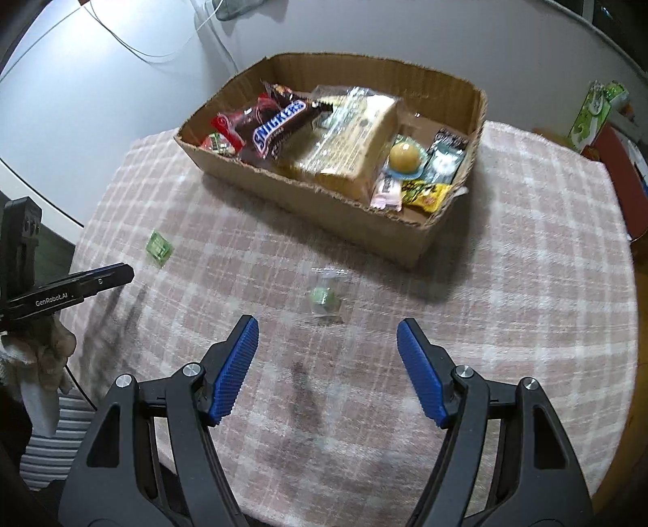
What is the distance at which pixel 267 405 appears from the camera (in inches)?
5.78

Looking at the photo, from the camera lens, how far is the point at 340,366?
0.492ft

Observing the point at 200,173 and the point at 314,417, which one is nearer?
the point at 314,417

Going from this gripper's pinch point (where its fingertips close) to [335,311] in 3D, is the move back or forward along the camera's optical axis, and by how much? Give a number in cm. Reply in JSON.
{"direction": "forward", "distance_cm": 3.8}

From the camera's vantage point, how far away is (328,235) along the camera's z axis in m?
0.192

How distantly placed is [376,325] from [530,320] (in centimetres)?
11.8

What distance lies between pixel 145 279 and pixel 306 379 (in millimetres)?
199

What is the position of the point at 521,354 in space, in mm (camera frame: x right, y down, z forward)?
(136, 68, 123)

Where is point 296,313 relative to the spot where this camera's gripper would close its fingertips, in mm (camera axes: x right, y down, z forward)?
(-21, 4, 43)

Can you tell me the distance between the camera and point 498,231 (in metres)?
0.163

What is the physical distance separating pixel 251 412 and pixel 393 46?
0.739 m

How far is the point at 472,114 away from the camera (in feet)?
0.570

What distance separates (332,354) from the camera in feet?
0.507

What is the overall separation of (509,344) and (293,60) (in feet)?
1.169

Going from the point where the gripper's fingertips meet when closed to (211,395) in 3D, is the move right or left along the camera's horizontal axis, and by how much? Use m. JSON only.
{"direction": "left", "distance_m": 0.038}

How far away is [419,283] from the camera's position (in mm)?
163

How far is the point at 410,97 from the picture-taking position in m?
0.204

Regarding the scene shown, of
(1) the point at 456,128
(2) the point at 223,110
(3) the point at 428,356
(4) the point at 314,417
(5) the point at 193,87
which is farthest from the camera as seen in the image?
(5) the point at 193,87

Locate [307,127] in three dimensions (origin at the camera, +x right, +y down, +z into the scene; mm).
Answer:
(-14, -99, 174)

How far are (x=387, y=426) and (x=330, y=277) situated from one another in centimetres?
11.1

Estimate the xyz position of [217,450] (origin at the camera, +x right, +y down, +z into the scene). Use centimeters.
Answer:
(-8.3, 15.0, 13.6)

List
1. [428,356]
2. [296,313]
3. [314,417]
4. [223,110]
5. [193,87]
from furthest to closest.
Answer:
[193,87], [223,110], [296,313], [314,417], [428,356]

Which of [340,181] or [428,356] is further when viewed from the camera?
[340,181]

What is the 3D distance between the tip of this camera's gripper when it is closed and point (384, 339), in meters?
0.047

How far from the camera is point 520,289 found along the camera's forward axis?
0.142 meters

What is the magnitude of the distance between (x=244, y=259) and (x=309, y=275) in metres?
0.058

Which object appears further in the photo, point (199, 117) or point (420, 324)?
point (199, 117)
